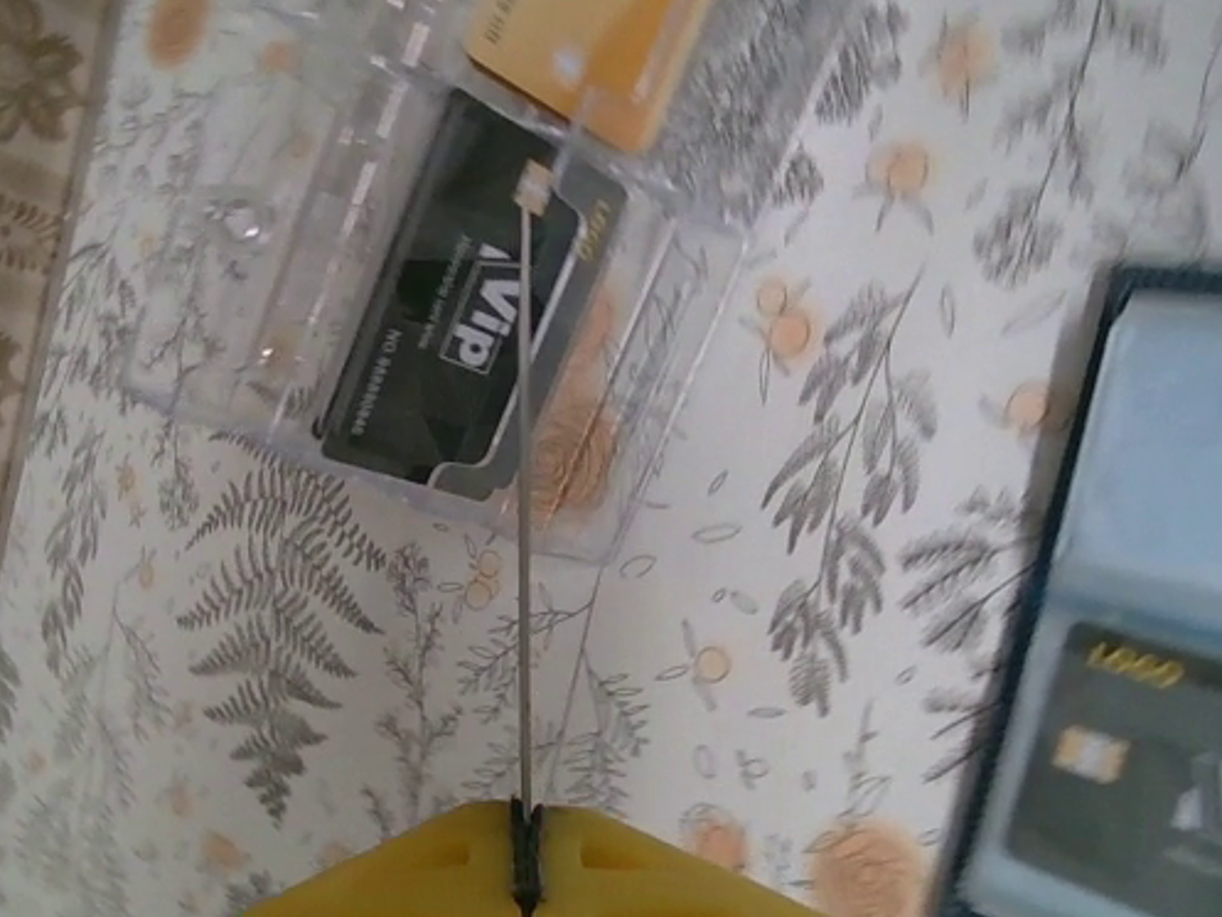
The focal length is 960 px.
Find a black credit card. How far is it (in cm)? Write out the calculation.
Pixel: (419, 411)
Endpoints: (407, 480), (542, 140)
Apparent size = √((542 - 407)² + (480 - 140)²) = 366 px
True size ≈ 9.1 cm
Distance from the camera = focal length × true size / apparent size = 960 × 9.1 / 366 = 23.9 cm
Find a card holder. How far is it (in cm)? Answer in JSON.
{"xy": [1115, 878], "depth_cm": 19.4}
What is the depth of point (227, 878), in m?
0.346
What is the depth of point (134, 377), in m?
0.397
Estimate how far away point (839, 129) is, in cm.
24.8
